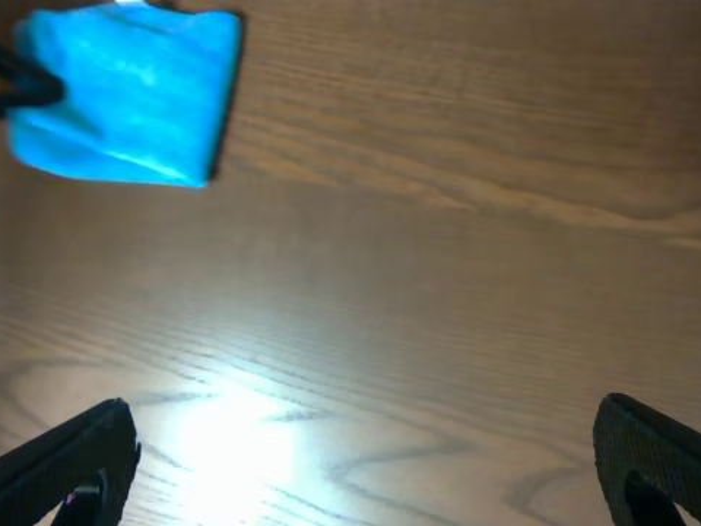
Input: What's the distance from the claw tips to the cloth near <140, 57>? A rough figure will do.
Output: The gap from the gripper tips to the cloth near <140, 57> is around 15 inches.
